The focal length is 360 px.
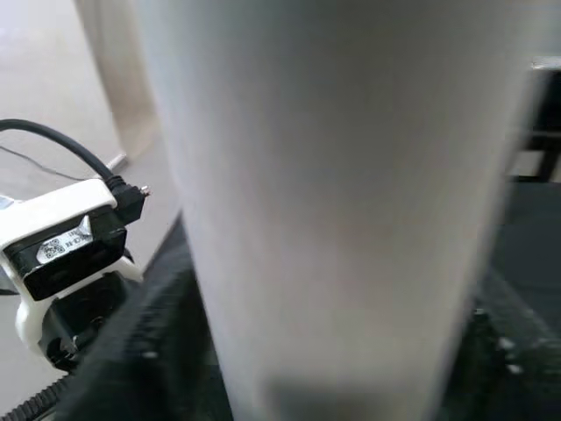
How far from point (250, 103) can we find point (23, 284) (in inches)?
5.59

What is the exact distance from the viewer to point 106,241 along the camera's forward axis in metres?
0.15

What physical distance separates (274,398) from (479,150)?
52 millimetres

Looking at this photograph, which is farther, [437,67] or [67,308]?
[67,308]

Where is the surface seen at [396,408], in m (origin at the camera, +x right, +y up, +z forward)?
(0.020, -0.035, 0.062)

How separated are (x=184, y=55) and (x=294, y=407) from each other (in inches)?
2.31

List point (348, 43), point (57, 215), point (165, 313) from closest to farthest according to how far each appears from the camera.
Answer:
point (348, 43) → point (165, 313) → point (57, 215)

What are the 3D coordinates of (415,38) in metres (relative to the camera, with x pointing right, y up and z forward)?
(0.015, 0.018, 0.039)

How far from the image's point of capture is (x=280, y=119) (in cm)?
4.5

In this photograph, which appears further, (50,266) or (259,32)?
(50,266)

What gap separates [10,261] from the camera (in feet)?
0.44

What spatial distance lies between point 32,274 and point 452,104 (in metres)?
0.15

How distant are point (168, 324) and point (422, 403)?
4.7 cm

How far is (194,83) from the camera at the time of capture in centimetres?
4.6

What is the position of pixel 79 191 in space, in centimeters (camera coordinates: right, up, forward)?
(-8.2, 0.6, 14.4)

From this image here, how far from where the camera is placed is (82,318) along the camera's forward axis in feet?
0.55

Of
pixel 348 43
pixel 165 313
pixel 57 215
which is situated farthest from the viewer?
pixel 57 215

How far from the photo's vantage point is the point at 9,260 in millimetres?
134

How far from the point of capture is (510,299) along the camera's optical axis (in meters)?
0.06

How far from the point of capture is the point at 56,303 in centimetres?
15.9

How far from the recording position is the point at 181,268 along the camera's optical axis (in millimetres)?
67

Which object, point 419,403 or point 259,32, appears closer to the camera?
point 259,32
